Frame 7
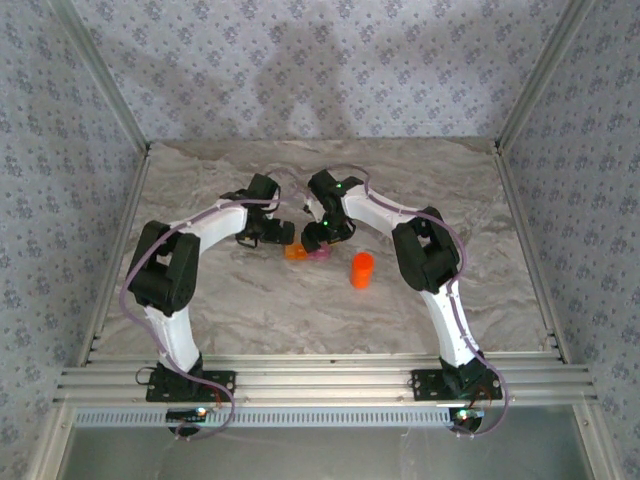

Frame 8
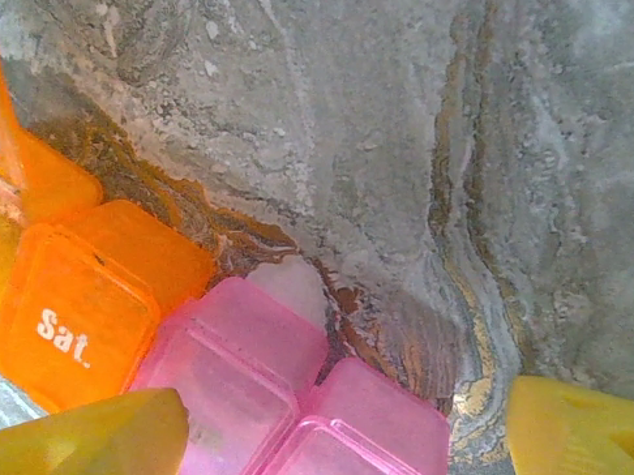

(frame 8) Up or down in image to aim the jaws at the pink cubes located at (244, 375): up
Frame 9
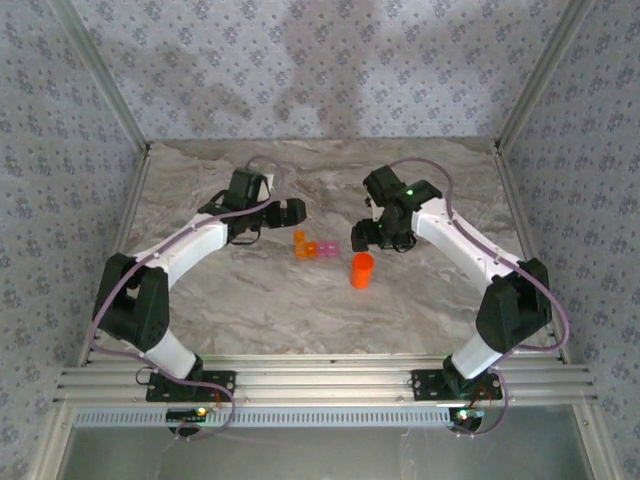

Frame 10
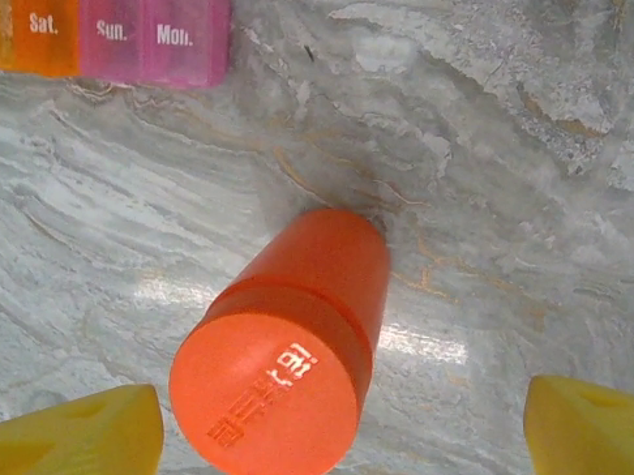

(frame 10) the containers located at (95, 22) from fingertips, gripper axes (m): left by 0.096, up by 0.054, forward by 0.145
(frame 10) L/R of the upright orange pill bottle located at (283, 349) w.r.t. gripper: left
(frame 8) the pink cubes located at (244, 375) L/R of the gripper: left
